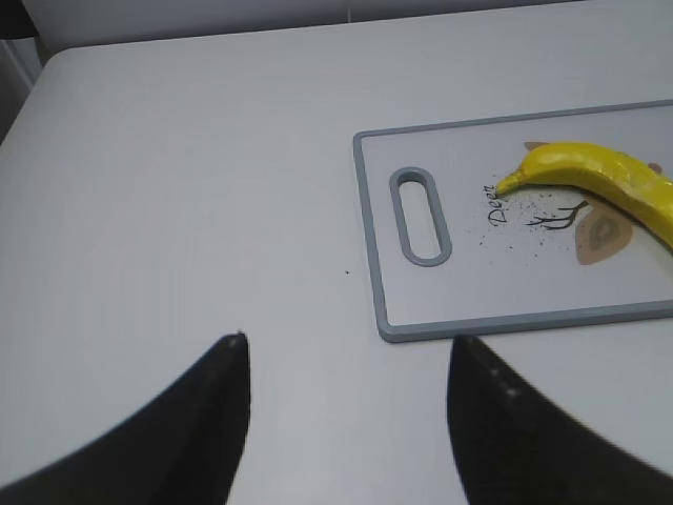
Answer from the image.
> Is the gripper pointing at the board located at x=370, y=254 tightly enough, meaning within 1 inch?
No
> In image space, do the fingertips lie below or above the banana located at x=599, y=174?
The fingertips appear below the banana located at x=599, y=174 in the shot.
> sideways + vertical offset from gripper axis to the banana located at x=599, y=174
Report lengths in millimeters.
Go 195 millimeters to the right and 26 millimeters down.
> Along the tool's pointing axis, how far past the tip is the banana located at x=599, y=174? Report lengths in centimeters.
Approx. 28.6 centimeters.
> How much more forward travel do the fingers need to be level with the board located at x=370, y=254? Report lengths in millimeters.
264 millimeters or so.
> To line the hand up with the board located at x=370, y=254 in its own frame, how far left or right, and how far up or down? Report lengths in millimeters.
In the gripper frame, pointing the fingers straight at the board located at x=370, y=254 calls for a shift of 22 millimeters to the right and 83 millimeters down.
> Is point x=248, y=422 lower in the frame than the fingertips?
Yes.
